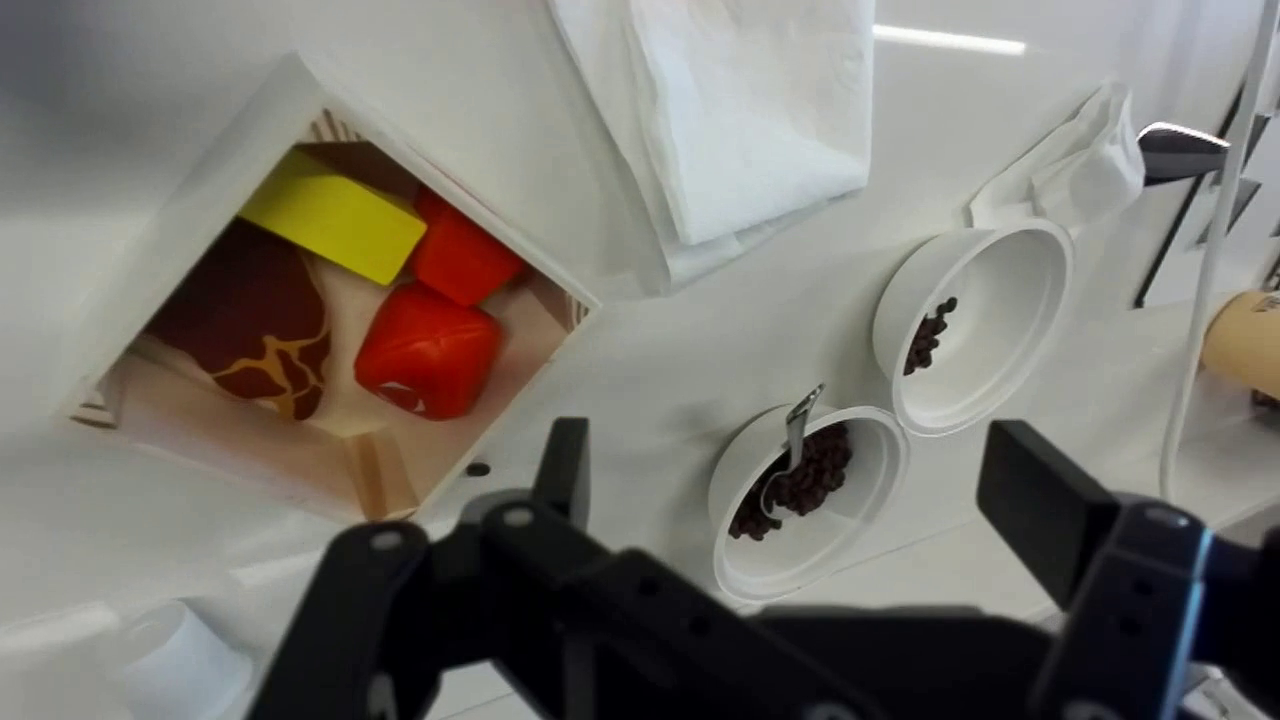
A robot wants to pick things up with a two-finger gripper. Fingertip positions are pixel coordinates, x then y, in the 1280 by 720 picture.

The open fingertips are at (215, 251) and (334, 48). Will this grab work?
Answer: No

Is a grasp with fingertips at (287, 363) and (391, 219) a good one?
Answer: No

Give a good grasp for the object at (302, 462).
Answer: [[359, 299], [476, 159]]

